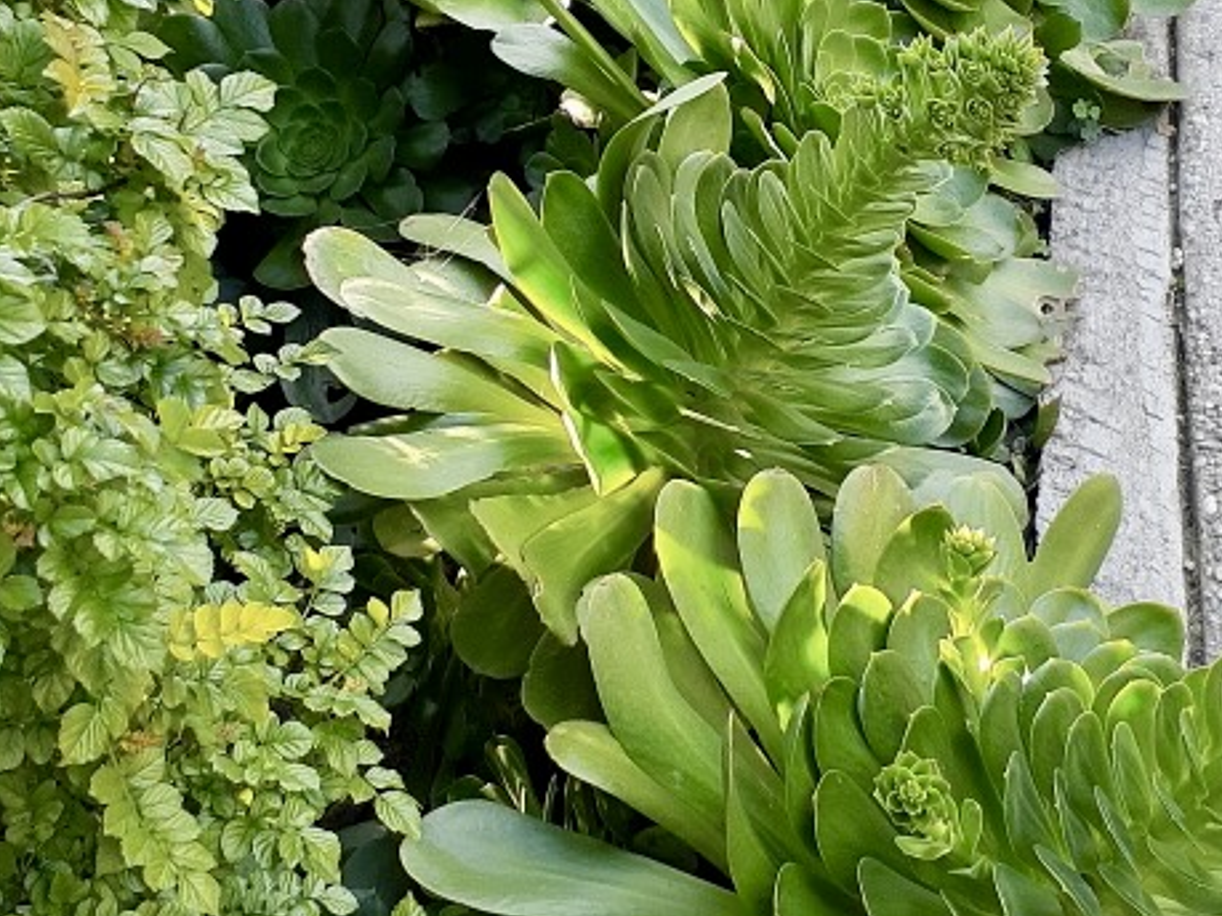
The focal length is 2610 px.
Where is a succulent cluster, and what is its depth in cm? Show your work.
Position in the image: (666, 326)
Opposite edges: (342, 475), (1034, 91)
Size in the image = √((1034 − 342)² + (475 − 91)²) = 791 px
Real size ≈ 40.3 cm
Depth = focal length × real size ÷ size in the image = 2610 × 40.3 ÷ 791 = 133.0 cm
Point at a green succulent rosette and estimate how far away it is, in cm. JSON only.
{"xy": [1013, 866], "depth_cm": 116.9}
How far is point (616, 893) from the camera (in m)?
1.245
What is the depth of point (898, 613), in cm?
121.0
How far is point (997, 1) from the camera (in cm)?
165.8
